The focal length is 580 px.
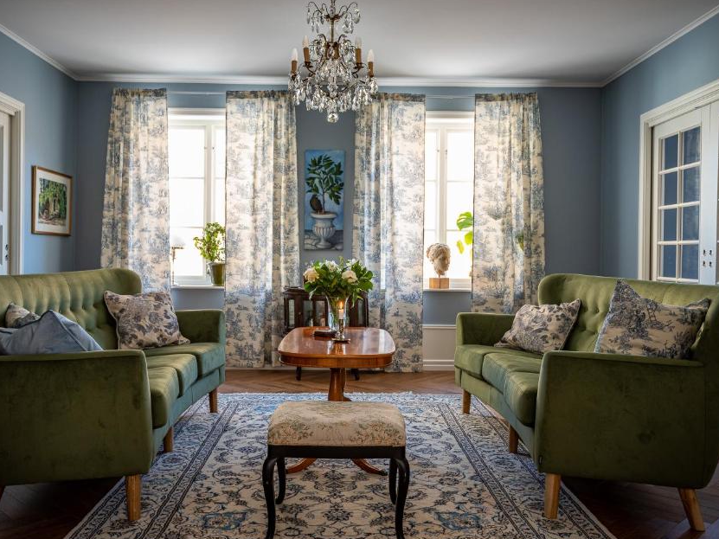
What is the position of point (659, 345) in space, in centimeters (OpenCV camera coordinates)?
(126, 32, 246)

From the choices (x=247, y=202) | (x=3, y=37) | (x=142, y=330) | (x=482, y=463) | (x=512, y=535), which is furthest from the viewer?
(x=247, y=202)

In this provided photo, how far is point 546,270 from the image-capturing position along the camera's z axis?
573 centimetres

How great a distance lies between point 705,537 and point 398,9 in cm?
343

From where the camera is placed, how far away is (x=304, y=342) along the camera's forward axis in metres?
3.19

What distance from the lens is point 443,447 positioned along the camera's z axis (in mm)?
3237

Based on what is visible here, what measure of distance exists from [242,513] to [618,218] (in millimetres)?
4433

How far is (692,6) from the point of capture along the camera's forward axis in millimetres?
3910

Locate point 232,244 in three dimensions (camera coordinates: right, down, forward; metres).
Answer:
(-1.20, -0.24, 5.43)

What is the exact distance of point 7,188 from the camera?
4.47m

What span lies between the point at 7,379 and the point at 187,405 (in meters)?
1.08

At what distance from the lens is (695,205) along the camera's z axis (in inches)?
170

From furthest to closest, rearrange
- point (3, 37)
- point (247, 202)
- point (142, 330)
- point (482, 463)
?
point (247, 202)
point (3, 37)
point (142, 330)
point (482, 463)

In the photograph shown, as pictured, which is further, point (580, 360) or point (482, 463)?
point (482, 463)

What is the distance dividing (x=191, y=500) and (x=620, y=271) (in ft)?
14.1

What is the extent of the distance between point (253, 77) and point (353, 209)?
61.8 inches

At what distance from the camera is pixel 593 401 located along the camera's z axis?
232 cm

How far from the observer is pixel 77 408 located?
86.7 inches

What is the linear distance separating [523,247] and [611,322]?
9.49ft

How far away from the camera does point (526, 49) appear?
15.6ft

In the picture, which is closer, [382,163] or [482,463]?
[482,463]

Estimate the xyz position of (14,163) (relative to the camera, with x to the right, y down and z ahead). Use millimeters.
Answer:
(-2750, -841, 4515)
